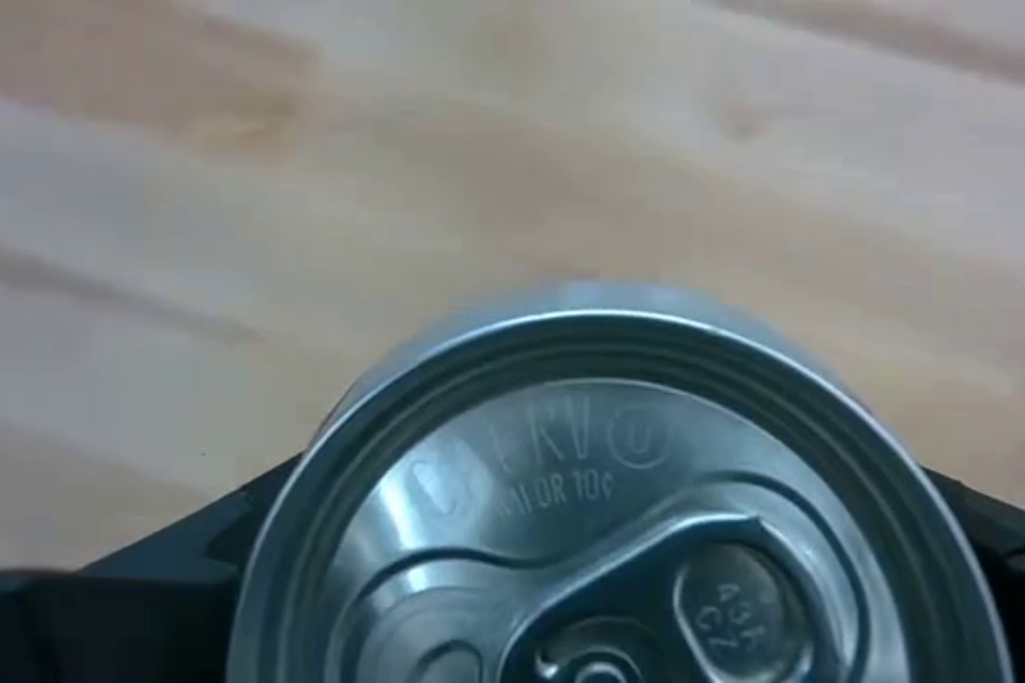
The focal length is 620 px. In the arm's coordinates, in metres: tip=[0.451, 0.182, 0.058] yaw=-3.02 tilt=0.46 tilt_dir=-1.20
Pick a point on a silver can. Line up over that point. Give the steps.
Silver can: pixel (600, 501)
Where the gripper would land: (595, 442)
Gap right in the image ≈ 0.002 m
Gap up in the image ≈ -0.002 m
Image right, in the arm's axes = (cos(yaw), sin(yaw)) = (cos(-3.02), sin(-3.02)) = (-0.993, -0.121)
Image up, in the arm's axes = (-sin(yaw), cos(yaw)) = (0.121, -0.993)
Move = gap right × image right + gap up × image up = 0.002 × (-0.993, -0.121) + (-0.002) × (0.121, -0.993) = (-0.002, 0.002) m
Goal = tip + move = (0.451, 0.182) + (-0.002, 0.002) = (0.449, 0.184) m
Distance to move = √((-0.002)² + 0.002²) = 0.003 m
Already lined up (within 0.02 m)? 0.003 < 0.02, so yes
